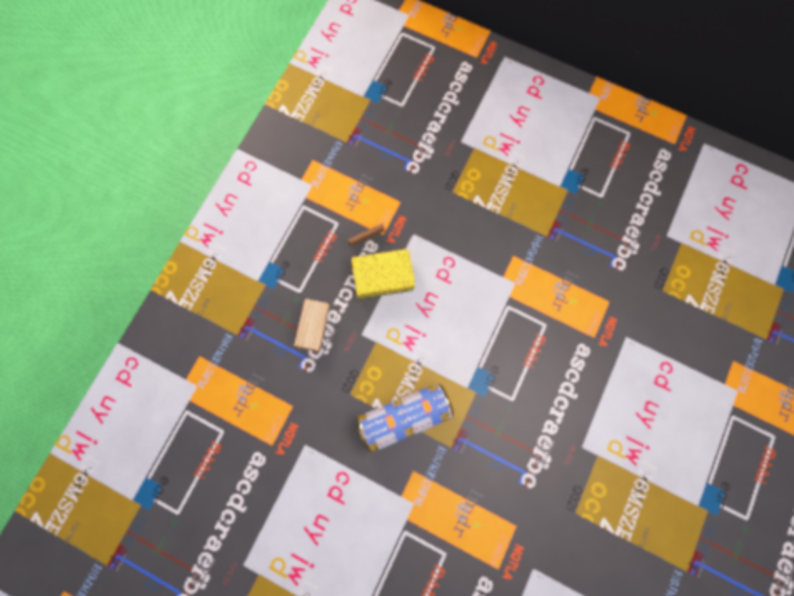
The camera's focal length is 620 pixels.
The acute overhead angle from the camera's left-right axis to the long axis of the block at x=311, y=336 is 79°.
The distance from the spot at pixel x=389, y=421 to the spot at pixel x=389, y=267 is 8.8 in.
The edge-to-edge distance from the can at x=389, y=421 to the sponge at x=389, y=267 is 5.8 in.
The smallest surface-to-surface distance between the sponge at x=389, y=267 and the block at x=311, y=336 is 1.8 in.
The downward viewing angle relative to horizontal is 79°.
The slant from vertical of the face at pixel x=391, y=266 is 90°.
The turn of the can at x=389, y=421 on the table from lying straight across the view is 23°.
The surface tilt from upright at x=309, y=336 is 90°.
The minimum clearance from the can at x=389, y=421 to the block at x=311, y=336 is 4.4 in.
